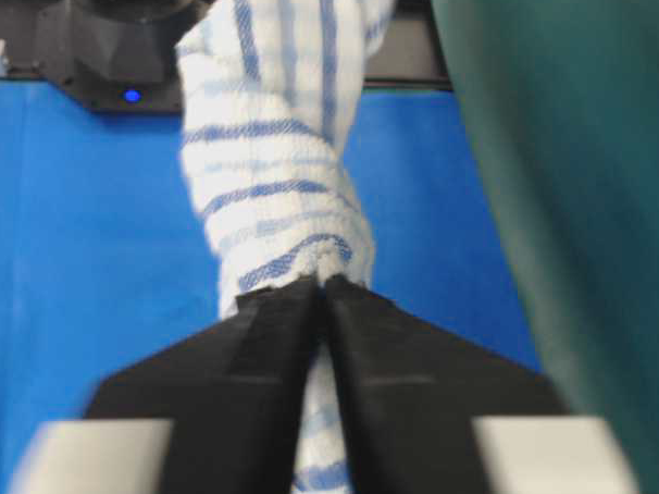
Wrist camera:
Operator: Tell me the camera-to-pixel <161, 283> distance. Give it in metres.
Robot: 0.568 m.
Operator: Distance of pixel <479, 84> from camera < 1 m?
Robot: Yep.
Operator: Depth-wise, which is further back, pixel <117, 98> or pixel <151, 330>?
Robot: Pixel <117, 98>, by depth.
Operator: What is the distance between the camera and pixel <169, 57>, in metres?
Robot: Approximately 0.641 m.
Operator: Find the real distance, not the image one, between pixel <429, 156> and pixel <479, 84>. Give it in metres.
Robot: About 0.089 m.
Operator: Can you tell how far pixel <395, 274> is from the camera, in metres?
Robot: Around 0.613 m.
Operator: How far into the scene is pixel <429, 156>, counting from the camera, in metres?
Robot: The depth is 0.689 m.
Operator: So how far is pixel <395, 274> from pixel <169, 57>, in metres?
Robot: They're about 0.283 m apart.
